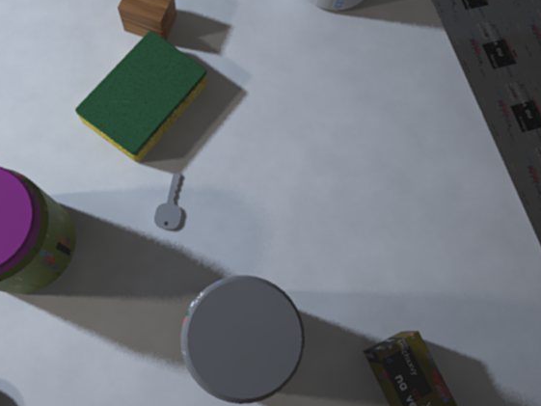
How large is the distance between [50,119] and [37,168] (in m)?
0.051

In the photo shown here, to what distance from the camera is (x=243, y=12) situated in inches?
21.04

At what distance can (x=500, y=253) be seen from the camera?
1.622ft

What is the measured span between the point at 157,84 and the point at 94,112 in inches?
2.50

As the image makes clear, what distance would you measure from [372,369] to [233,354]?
0.179 meters

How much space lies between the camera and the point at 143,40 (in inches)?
19.05

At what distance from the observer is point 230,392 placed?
12.40 inches

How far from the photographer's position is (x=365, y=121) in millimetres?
516

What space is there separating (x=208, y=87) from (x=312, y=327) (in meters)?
0.255

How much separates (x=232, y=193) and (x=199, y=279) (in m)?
0.087

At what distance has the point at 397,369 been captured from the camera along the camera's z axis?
0.416 metres

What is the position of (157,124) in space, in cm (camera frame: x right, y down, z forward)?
(-10.4, -7.2, 46.3)

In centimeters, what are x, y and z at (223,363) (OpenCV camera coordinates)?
(-3.0, 10.1, 31.9)

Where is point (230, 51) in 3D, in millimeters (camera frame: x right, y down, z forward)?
(-41, -157, 521)

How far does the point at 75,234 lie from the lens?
45.0 centimetres

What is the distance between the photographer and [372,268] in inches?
18.79

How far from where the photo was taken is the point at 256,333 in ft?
1.069

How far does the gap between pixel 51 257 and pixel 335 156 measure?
0.275 metres
